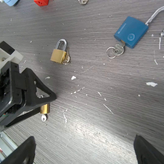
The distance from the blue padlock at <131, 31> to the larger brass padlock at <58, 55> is 150 millimetres.
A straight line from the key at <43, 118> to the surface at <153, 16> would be 271 millimetres long.
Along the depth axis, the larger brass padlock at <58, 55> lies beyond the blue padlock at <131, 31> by 77 millimetres.
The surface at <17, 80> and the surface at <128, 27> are 180 millimetres apart.
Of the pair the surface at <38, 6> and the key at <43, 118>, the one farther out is the surface at <38, 6>.
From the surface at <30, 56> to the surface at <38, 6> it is 148 millimetres.
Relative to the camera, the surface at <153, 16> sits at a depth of 149 millimetres.
